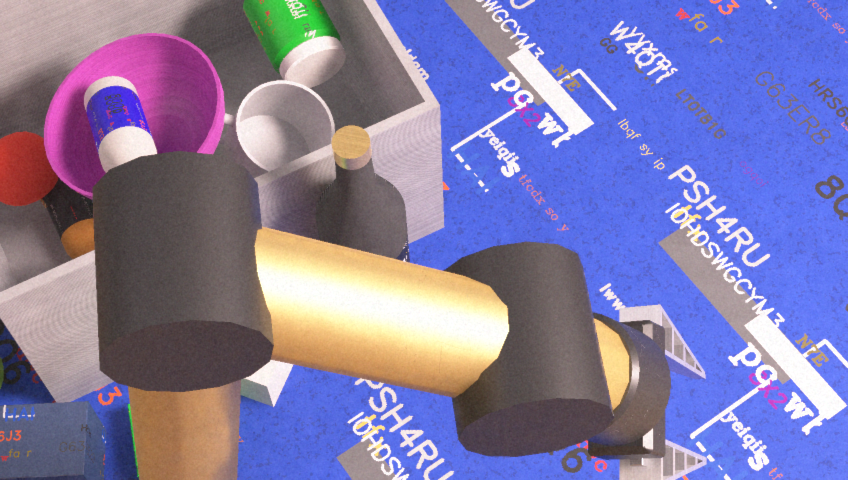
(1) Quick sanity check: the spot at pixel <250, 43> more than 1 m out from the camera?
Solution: Yep
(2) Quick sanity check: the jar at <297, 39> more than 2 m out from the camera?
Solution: Nope
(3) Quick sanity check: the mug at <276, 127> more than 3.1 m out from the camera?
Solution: Nope
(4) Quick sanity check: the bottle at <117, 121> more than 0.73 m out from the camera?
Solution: Yep
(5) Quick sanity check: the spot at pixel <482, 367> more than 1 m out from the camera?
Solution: Nope
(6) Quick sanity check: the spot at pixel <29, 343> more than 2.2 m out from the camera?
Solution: Nope
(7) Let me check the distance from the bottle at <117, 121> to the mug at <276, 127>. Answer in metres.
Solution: 0.2
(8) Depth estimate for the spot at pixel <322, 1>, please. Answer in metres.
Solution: 1.5
